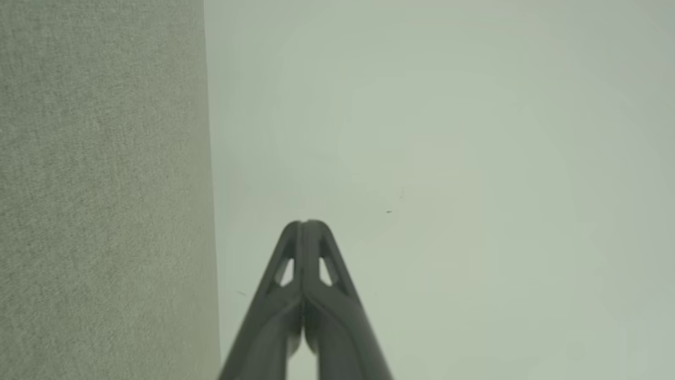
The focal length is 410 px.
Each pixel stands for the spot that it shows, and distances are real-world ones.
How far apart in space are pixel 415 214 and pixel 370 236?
0.257ft

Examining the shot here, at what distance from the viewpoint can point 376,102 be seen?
23.13 inches

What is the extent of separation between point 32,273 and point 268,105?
46.9 cm

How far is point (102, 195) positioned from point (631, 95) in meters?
0.653

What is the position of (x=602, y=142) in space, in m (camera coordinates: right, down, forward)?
(0.370, -0.067, 0.602)

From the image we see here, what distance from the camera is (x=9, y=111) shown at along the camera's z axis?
4.87 inches

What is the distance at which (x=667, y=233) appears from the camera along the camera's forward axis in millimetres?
645

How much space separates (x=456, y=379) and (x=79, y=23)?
81.7cm

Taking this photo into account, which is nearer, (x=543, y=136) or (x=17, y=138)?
(x=17, y=138)

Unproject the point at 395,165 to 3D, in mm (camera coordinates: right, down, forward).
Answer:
(85, -37, 624)

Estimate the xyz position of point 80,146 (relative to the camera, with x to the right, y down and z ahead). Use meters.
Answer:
(-0.108, -0.019, 0.161)

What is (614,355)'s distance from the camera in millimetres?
740

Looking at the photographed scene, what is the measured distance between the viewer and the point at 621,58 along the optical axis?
0.559 meters

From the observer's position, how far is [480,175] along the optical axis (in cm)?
62.7

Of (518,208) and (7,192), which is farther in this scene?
(518,208)

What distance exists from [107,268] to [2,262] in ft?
0.209

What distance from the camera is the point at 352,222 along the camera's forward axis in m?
0.659

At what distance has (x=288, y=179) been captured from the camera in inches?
24.79

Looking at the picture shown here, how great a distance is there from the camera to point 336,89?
579mm

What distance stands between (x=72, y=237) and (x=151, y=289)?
0.309ft

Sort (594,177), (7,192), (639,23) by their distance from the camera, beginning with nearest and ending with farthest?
(7,192) → (639,23) → (594,177)

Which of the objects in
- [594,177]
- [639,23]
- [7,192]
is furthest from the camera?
[594,177]
